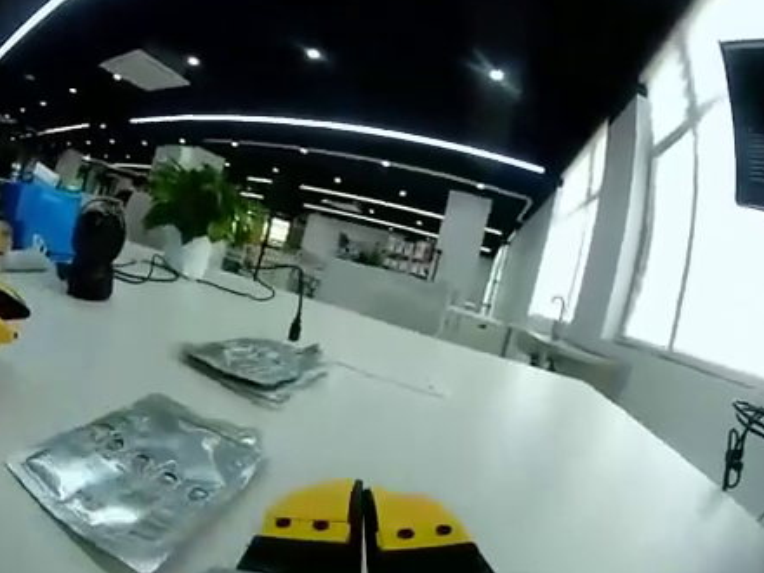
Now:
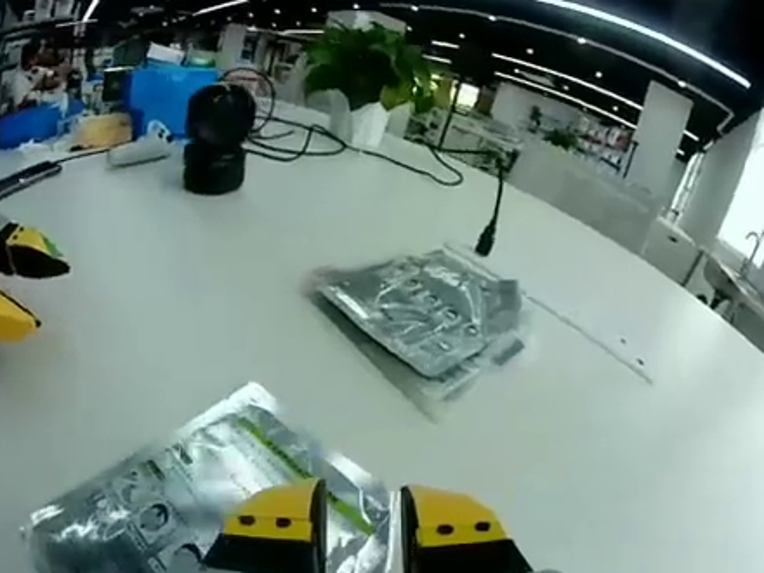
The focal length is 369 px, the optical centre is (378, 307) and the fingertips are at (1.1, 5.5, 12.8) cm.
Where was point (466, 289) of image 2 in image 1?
[284, 352]
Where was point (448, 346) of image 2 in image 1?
[277, 372]
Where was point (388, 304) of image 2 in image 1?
[233, 358]
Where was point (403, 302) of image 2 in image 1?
[243, 357]
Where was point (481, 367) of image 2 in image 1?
[299, 383]
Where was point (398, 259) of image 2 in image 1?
[236, 339]
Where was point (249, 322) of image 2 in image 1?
[143, 369]
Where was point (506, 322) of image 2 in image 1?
[313, 364]
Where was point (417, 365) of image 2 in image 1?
[258, 380]
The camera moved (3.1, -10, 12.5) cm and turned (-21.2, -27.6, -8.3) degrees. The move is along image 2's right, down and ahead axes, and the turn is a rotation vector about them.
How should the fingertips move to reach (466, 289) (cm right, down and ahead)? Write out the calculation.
Match in image 1: (284, 352)
Lens distortion: small
Without the rotation = (284, 352) rotated by (21.2, 27.6, 8.3) degrees = (472, 210)
Disparity in y = 210 - 289 = -79 px
Pixels from centre = 210 - 307 = -97 px
Depth = (focal length × move down - pixels from centre × move ahead) / disparity = (369 × (-10) - (-97) × 12.5) / (-79) = (-3690 - (-1212.5)) / (-79) = -2477.5 / (-79) = 31.4 cm
Right of the camera = (x - centre x) × depth / focal length = (466 - 378) × 31.4 / 369 = 7.5 cm
Down from the camera = (y - centre y) × depth / focal length = (289 - 307) × 31.4 / 369 = -1.5 cm
Offset = (right, down, depth) - fingertips = (7.5, -1.5, 31.4) - (1.1, 5.5, 12.8) = (6.4, -7.0, 18.6) cm
Would the fingertips close on that exact spot? no
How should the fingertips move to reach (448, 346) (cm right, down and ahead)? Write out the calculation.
Match in image 1: (277, 372)
Lens distortion: small
Without the rotation = (277, 372) rotated by (21.2, 27.6, 8.3) degrees = (462, 230)
Disparity in y = 230 - 346 = -116 px
Pixels from centre = 230 - 307 = -77 px
Depth = (focal length × move down - pixels from centre × move ahead) / disparity = (369 × (-10) - (-77) × 12.5) / (-116) = (-3690 - (-962.5)) / (-116) = -2727.5 / (-116) = 23.5 cm
Right of the camera = (x - centre x) × depth / focal length = (448 - 378) × 23.5 / 369 = 4.5 cm
Down from the camera = (y - centre y) × depth / focal length = (346 - 307) × 23.5 / 369 = 2.5 cm
Offset = (right, down, depth) - fingertips = (4.5, 2.5, 23.5) - (1.1, 5.5, 12.8) = (3.4, -3.0, 10.7) cm
Would the fingertips close on that exact spot? no
